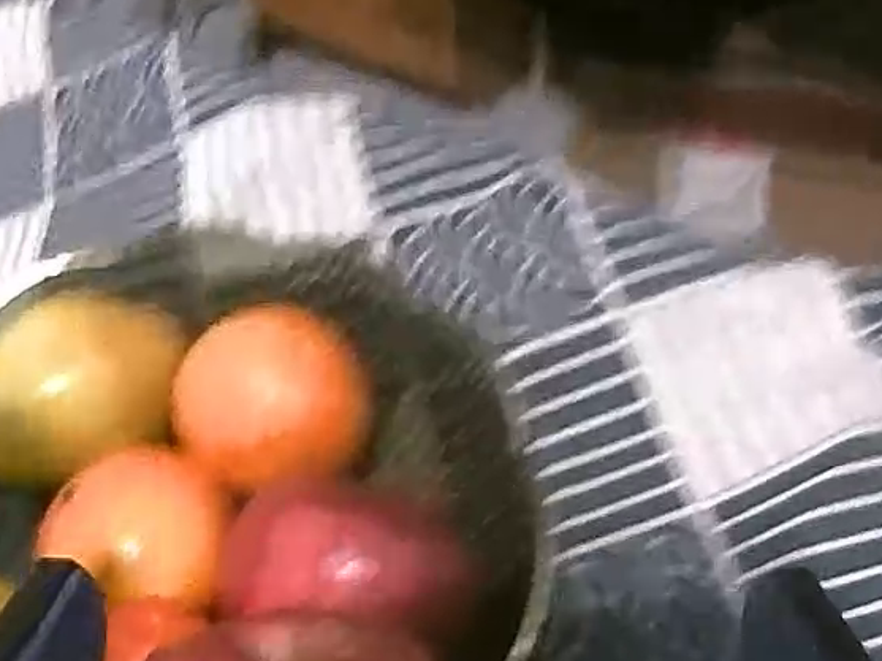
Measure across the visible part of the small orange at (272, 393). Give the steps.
Actual span ≈ 6.2 cm
Edges: (173, 412), (366, 377)
Span in the image = sqrt((366 - 173)^2 + (412 - 377)^2) = 196 px
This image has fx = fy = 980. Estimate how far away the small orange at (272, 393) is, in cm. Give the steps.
Depth = focal length * actual span / span in the image = 980 * 6.2 / 196 = 31.0 cm
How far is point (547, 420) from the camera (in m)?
0.316
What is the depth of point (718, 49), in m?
0.775
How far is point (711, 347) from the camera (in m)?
0.309
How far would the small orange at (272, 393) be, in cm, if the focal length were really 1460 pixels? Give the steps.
Depth = focal length * actual span / span in the image = 1460 * 6.2 / 196 = 46.2 cm
